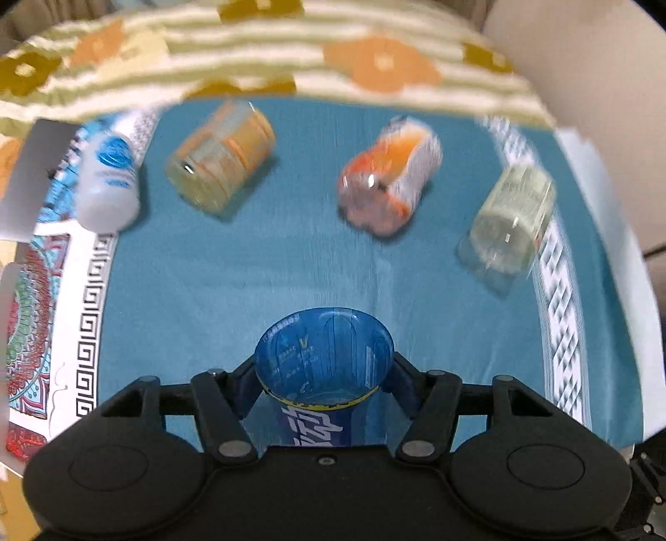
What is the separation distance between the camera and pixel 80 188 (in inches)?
7.39

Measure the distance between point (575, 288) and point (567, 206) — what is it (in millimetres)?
104

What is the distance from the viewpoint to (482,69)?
23.15 inches

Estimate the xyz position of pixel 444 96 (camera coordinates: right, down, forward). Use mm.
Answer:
(255, -418, 544)

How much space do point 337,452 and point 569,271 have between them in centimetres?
32.3

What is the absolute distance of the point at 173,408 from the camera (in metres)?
0.093

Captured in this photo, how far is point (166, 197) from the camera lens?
24.9cm

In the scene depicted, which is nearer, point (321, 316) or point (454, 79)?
point (321, 316)

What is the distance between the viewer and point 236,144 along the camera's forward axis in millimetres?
206

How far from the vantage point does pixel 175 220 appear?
24.3 cm

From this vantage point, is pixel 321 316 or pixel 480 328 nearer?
pixel 321 316

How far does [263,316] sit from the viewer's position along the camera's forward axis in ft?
0.744

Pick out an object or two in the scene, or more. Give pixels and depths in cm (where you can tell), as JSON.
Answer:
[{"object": "blue cloth", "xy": [249, 270], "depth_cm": 23.6}, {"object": "blue translucent cup", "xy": [324, 361]}, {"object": "white bottle", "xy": [109, 183], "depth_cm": 19.6}, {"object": "patterned mat", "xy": [32, 325]}]

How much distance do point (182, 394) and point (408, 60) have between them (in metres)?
0.803

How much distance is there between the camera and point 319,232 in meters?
0.249

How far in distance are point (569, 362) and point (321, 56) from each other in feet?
2.437

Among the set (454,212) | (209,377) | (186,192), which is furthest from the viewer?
(454,212)

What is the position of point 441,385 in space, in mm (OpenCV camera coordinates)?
(37, 31, 92)
